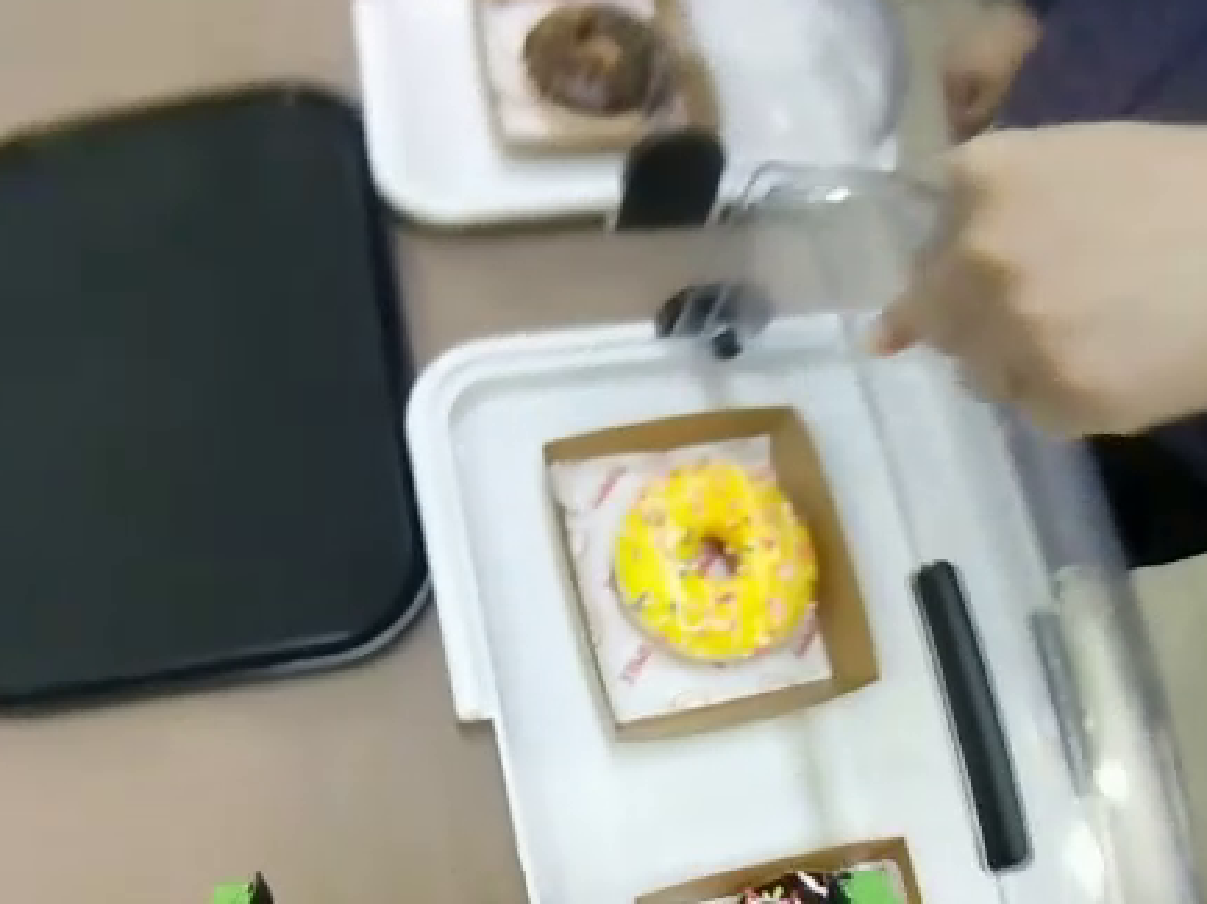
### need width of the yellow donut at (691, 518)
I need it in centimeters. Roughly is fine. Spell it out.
nine centimetres

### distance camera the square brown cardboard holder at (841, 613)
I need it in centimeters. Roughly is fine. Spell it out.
forty-seven centimetres

